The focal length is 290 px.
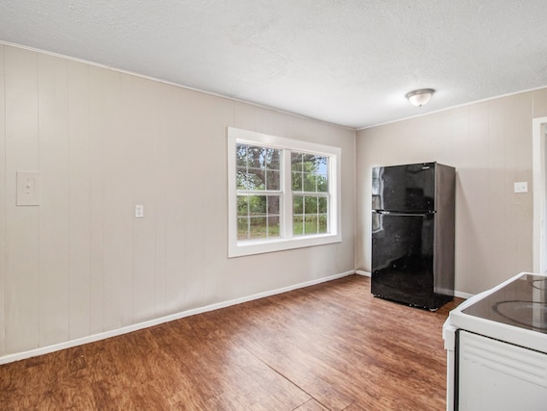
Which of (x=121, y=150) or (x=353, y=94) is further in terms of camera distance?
(x=353, y=94)

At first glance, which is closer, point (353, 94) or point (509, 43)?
point (509, 43)

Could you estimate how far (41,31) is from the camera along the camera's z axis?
79.6 inches

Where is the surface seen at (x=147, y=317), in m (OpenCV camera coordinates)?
(-1.21, 1.07, 2.79)

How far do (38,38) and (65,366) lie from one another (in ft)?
7.86

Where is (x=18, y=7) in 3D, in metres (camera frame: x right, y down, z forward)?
(-1.57, -1.22, 1.77)

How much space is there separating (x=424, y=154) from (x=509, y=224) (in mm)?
1301

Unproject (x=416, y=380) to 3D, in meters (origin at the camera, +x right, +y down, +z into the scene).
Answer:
(0.96, 1.17, 1.99)

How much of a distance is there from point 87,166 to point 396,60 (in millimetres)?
2785

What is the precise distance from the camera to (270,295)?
12.3 ft

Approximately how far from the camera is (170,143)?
293 cm

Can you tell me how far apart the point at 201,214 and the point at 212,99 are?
1.27 meters

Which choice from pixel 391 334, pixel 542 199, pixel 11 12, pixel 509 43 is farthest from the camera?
pixel 542 199

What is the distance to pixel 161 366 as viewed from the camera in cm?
213

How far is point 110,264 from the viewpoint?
8.45ft

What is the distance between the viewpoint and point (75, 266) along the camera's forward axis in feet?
7.90

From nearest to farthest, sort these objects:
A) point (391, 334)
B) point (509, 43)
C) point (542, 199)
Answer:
point (509, 43) → point (391, 334) → point (542, 199)

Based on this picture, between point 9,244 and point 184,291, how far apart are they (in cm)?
149

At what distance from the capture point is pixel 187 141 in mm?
3048

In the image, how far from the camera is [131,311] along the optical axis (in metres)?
2.69

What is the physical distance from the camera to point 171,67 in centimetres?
261

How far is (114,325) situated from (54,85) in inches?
82.3

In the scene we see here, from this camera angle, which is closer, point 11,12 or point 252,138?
point 11,12
